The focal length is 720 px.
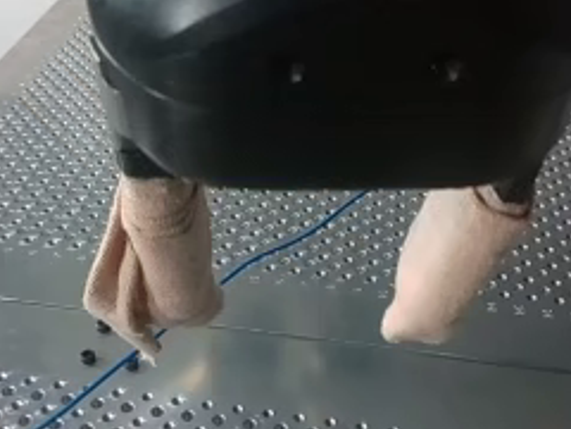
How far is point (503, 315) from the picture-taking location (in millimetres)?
542

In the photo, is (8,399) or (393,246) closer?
(8,399)

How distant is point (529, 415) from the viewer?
0.469 m

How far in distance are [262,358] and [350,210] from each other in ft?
0.615

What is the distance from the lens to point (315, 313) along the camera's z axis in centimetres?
53.8

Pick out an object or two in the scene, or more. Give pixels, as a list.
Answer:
- blue cable (279, 249)

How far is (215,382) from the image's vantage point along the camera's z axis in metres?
0.483

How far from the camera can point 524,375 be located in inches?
19.56

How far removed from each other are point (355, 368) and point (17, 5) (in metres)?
1.493

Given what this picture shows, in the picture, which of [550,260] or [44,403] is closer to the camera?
[44,403]

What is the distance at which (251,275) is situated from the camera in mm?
570

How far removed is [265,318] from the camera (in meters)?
0.532

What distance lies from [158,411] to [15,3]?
4.842 ft

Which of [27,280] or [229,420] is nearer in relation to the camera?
[229,420]

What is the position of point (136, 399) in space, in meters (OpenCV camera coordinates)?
(-0.098, 0.122, 0.469)

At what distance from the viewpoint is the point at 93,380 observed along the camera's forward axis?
481mm

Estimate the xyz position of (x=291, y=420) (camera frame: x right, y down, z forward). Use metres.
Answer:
(0.004, 0.133, 0.460)
